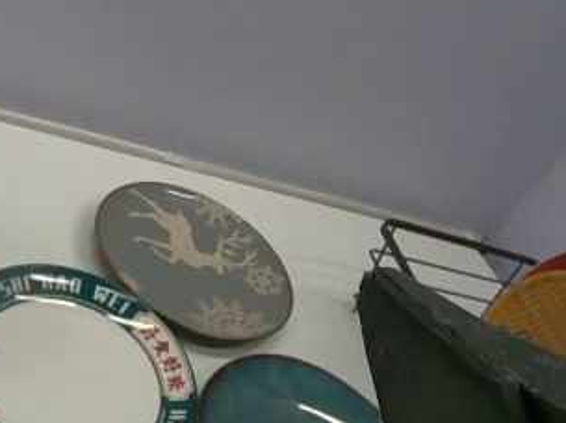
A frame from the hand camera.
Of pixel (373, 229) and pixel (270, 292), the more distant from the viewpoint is pixel (373, 229).
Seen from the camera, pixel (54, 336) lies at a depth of 55 centimetres.
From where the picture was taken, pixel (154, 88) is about 82 centimetres away.
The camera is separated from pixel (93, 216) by 70 centimetres.
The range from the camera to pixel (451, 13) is 88 centimetres.
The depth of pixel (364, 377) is 73 centimetres.
